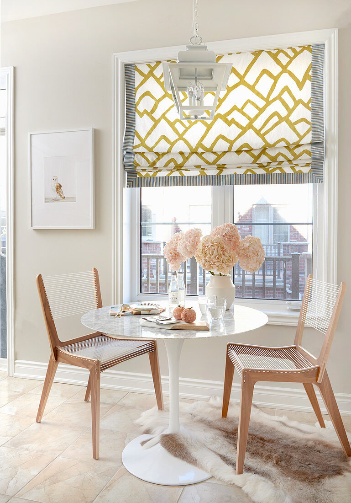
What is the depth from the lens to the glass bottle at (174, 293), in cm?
207.8
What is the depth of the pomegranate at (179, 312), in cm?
183.9
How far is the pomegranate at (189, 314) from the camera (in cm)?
178.4
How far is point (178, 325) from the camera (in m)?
1.727
